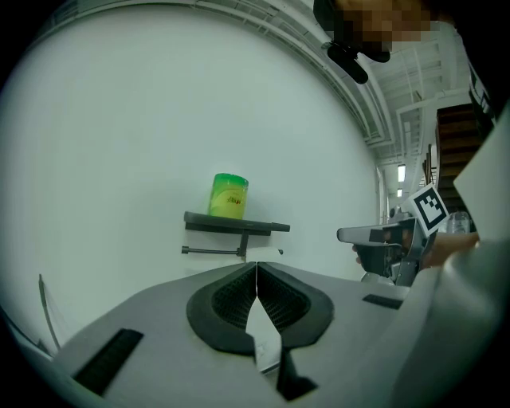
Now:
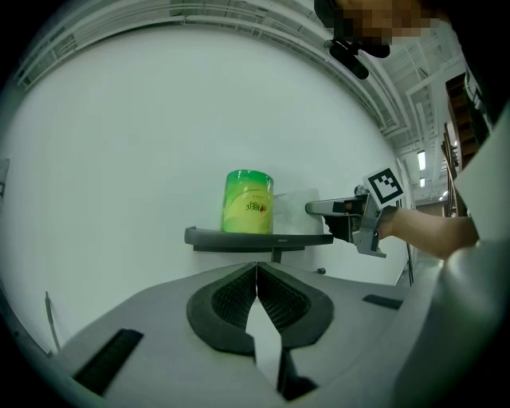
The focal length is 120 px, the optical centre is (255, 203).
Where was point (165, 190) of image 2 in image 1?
[165, 181]
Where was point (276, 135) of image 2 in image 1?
[258, 142]
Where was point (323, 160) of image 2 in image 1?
[295, 166]
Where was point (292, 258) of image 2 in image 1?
[258, 242]
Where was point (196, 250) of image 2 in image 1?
[187, 229]
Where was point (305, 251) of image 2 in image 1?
[271, 236]
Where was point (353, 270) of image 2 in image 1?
[313, 259]
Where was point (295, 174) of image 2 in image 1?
[269, 176]
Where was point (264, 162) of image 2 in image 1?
[245, 165]
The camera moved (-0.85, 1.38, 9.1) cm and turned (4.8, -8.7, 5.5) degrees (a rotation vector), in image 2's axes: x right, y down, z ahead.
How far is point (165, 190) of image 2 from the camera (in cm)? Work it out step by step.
Same point in image 1: (165, 181)
Lens distortion: too large to triangulate
Estimated depth ≈ 21.4 cm
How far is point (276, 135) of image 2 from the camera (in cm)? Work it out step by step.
Same point in image 1: (258, 142)
Lens distortion: too large to triangulate
Estimated depth ≈ 33.1 cm
